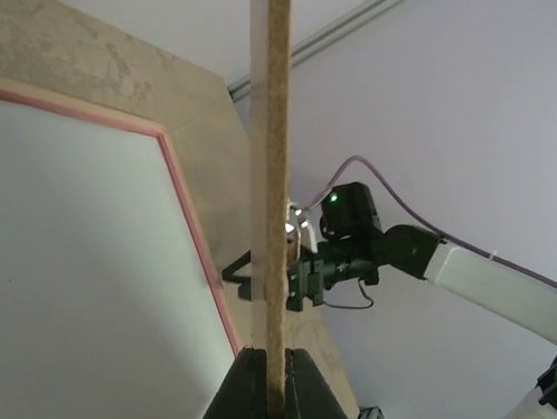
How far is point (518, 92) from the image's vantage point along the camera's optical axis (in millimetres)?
777

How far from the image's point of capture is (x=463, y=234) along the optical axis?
32.37 inches

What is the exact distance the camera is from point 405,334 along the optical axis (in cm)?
86.8

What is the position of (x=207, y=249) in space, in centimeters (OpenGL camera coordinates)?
(-9.4, -5.3, -57.7)

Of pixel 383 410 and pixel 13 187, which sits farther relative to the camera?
pixel 383 410

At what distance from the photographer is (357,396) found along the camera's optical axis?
907mm

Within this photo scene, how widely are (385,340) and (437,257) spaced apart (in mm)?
413

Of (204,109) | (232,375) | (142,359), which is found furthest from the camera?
(204,109)

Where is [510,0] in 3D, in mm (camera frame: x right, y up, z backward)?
(406, 365, -773)

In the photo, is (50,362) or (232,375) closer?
(232,375)

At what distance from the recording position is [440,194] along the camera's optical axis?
2.731ft

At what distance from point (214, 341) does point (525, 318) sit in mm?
355

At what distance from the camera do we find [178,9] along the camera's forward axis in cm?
63.1

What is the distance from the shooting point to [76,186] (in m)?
0.426

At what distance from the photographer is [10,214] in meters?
0.350

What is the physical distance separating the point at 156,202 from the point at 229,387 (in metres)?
0.480

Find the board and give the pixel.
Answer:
[271, 150]

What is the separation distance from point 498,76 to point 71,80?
0.700 metres
